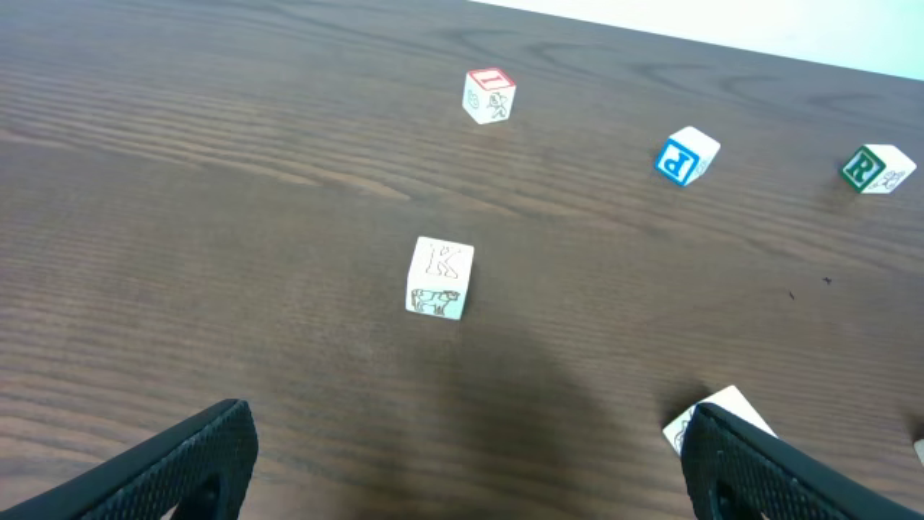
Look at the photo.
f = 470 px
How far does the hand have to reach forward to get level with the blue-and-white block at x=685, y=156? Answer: 10.9in
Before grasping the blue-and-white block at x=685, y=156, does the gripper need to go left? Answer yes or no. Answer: no
